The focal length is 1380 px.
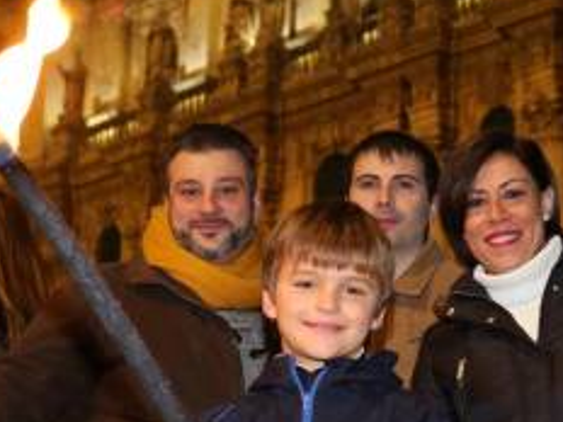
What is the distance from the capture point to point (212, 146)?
13.7 ft

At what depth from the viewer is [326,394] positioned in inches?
121

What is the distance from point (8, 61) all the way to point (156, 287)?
1744 mm

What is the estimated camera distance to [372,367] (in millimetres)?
3129

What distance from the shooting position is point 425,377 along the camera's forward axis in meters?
3.74

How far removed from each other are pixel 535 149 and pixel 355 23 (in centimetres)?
2182

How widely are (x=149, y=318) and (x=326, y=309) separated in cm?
90

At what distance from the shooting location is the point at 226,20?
96.3 feet

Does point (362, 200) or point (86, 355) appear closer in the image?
point (86, 355)

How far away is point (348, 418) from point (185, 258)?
3.72ft

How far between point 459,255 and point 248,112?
22551 mm

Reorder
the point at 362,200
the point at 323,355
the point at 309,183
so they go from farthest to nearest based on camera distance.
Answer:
the point at 309,183 > the point at 362,200 > the point at 323,355

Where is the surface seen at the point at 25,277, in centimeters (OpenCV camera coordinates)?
(-85, 22, 468)

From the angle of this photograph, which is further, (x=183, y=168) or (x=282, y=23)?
(x=282, y=23)

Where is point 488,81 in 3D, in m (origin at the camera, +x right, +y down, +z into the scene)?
(3.51, -2.19, 23.18)

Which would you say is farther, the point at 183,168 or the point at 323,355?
the point at 183,168

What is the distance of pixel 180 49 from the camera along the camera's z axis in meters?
30.9

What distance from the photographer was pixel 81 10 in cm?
3300

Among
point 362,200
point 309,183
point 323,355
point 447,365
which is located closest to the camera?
point 323,355

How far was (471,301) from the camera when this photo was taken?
3706mm

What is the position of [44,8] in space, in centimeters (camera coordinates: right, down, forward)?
(-46, -40, 277)

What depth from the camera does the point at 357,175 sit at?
15.6 ft

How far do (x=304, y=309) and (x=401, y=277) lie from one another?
1632 millimetres
